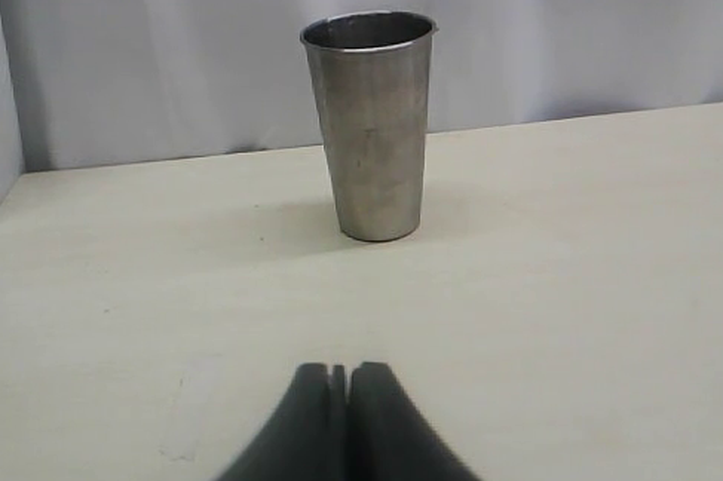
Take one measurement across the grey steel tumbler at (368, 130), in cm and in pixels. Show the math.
Actual size ≈ 15.8 cm
Opposite edges: (368, 12), (368, 239)
Apparent size = 239 - 12 = 227 px
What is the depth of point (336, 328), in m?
0.44
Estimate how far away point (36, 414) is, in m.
0.39
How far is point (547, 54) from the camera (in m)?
0.65
